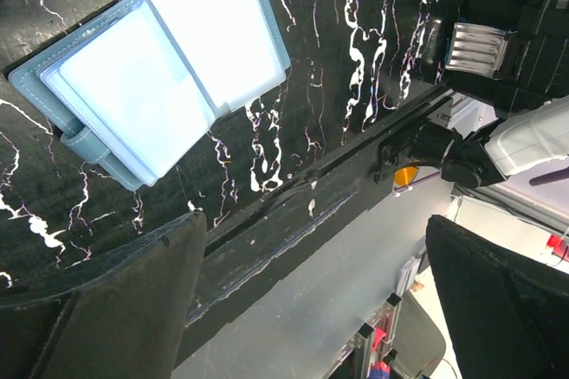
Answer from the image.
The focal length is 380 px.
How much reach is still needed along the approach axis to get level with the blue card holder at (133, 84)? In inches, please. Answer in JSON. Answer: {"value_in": 4.0}
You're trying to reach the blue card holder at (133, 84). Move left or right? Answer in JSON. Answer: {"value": "left"}
